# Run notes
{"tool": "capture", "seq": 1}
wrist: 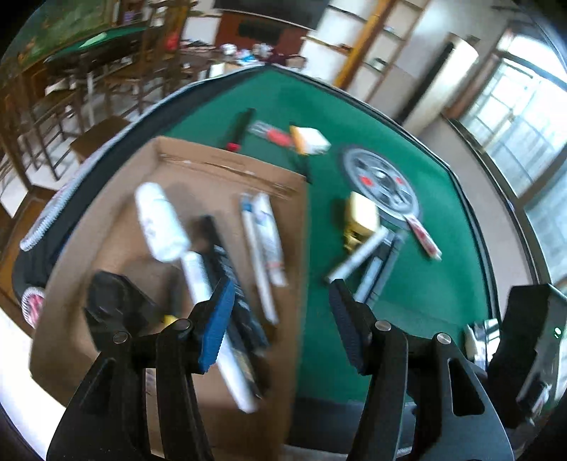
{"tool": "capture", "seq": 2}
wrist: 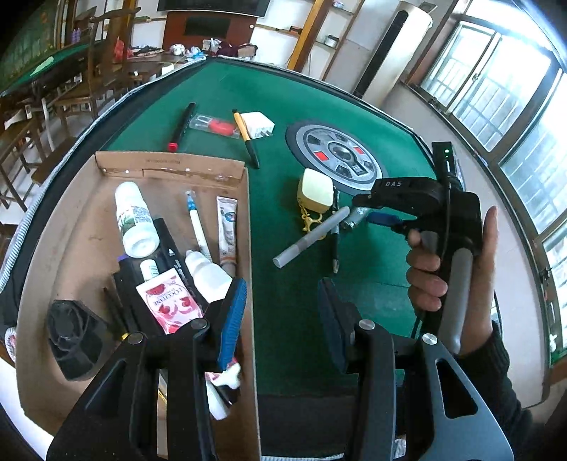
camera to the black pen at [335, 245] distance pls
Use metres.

The black pen at [335, 245] sits 0.259 m from the camera.

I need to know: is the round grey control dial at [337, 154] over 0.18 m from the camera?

yep

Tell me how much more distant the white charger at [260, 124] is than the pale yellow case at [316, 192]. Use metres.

Subtracting the depth of the pale yellow case at [316, 192] from that of the white charger at [260, 124] gives 0.052 m.

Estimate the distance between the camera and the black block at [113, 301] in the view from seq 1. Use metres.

Seen from the camera, the black block at [113, 301] in the view from seq 1 lies at a depth of 0.123 m.

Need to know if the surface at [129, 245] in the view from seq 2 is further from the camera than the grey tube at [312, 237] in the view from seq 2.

nope

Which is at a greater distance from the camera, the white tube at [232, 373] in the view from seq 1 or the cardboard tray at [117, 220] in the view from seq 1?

Comparing how far the white tube at [232, 373] in the view from seq 1 and the cardboard tray at [117, 220] in the view from seq 1 are from the camera, the farther is the cardboard tray.

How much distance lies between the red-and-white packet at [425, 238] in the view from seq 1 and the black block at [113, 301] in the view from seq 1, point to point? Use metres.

Measured in 3D, the distance from the red-and-white packet at [425, 238] in the view from seq 1 to the black block at [113, 301] in the view from seq 1 is 0.452 m.

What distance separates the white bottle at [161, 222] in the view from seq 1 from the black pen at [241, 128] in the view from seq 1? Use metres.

The direct distance between the white bottle at [161, 222] in the view from seq 1 and the black pen at [241, 128] in the view from seq 1 works out to 0.232 m.

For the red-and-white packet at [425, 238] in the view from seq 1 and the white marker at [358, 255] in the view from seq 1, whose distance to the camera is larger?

Between the red-and-white packet at [425, 238] in the view from seq 1 and the white marker at [358, 255] in the view from seq 1, the greater distance from the camera belongs to the red-and-white packet.

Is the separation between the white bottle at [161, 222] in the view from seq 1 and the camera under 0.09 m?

nope

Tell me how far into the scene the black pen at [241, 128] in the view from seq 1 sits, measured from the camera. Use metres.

The black pen at [241, 128] in the view from seq 1 appears at a camera distance of 0.334 m.

